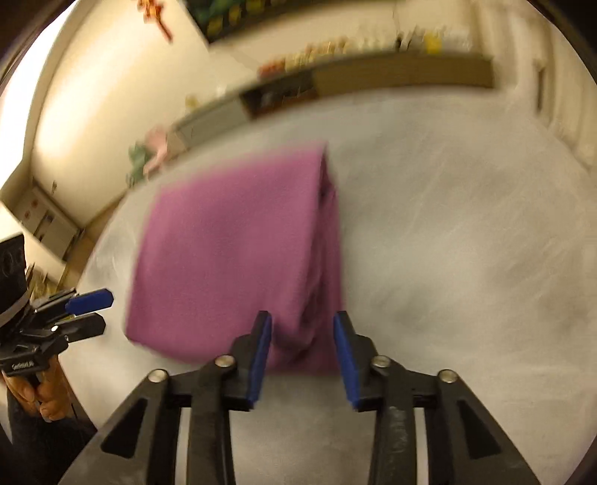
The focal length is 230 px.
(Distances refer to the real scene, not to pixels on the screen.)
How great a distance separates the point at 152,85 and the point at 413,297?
209.2 cm

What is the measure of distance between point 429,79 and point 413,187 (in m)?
1.166

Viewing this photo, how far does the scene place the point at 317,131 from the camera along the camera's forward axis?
0.398 metres

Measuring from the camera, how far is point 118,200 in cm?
226.9

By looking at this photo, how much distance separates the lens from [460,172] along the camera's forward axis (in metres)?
0.221

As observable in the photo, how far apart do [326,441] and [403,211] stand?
0.227 m

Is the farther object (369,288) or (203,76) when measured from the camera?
(203,76)

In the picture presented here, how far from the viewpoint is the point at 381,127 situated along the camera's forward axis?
33.3 centimetres

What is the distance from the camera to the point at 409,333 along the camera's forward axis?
0.158 meters

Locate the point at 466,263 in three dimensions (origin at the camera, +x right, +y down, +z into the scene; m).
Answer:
(0.150, 0.007, 0.167)

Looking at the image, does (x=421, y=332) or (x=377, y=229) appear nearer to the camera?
(x=421, y=332)

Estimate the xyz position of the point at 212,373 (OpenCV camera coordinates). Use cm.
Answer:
(-2.7, 3.6, 6.1)

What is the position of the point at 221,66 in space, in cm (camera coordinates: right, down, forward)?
(-53.0, -128.9, 110.5)

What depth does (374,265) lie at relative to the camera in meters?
0.203

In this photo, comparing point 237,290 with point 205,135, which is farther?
point 205,135

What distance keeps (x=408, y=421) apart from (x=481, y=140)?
0.385 meters

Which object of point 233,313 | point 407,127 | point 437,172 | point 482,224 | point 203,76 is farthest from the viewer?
point 203,76

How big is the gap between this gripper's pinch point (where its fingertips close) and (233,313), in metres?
0.044

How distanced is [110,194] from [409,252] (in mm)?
3294

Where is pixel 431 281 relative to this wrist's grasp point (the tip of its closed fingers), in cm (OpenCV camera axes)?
(11.2, -1.4, 4.4)

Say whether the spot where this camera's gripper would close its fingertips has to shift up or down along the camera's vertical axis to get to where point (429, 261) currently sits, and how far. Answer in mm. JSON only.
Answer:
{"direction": "up", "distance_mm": 31}

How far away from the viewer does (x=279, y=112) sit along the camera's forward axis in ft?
3.892

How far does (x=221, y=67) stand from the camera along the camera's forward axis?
1115 millimetres

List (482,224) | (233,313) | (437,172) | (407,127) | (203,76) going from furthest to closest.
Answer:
1. (203,76)
2. (407,127)
3. (437,172)
4. (482,224)
5. (233,313)

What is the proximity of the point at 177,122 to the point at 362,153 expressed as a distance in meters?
1.816

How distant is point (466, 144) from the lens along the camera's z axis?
0.242 meters

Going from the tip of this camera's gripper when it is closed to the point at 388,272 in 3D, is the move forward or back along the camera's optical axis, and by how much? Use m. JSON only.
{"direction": "forward", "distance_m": 0.065}
